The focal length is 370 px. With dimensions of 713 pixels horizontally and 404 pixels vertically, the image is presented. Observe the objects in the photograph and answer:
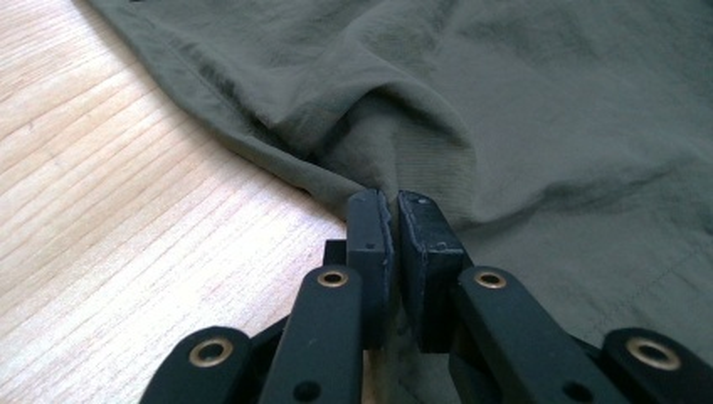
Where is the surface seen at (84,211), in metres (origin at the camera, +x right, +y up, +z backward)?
(-0.083, -0.003, -0.110)

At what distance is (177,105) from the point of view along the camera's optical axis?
119mm

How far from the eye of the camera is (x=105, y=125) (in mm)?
123

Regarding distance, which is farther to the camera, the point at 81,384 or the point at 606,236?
the point at 606,236

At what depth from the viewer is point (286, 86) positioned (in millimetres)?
122

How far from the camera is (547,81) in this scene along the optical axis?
15.5 cm

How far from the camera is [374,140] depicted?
0.363ft

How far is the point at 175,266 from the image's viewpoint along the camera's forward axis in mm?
107

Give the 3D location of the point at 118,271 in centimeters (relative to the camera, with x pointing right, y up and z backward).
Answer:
(-6.9, -2.0, -10.4)

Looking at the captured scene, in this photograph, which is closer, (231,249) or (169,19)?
(231,249)

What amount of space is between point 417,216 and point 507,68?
10.3 centimetres

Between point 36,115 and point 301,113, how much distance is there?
0.093 m

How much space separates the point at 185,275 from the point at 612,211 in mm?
136

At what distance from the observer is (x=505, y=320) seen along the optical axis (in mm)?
61

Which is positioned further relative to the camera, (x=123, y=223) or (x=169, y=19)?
(x=169, y=19)

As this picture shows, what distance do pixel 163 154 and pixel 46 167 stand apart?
35mm

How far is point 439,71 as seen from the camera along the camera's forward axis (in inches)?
5.71
